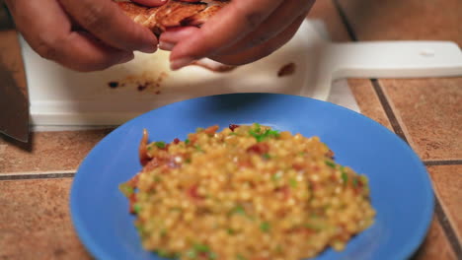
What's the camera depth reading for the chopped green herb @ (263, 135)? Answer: From where the picture was taken, the chopped green herb @ (263, 135) is about 56.2 centimetres away.
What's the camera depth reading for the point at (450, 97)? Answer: From where the picture was taken, the point at (450, 97) is about 68.5 centimetres away.
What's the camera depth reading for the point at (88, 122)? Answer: From where the picture was taken, the point at (88, 122) is about 65.2 centimetres away.
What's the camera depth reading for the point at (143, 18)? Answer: From where the picture was taken, the point at (143, 18) is about 59.3 centimetres away.
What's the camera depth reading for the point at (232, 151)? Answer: From where the picture was taken, the point at (232, 151) is about 54.1 centimetres away.
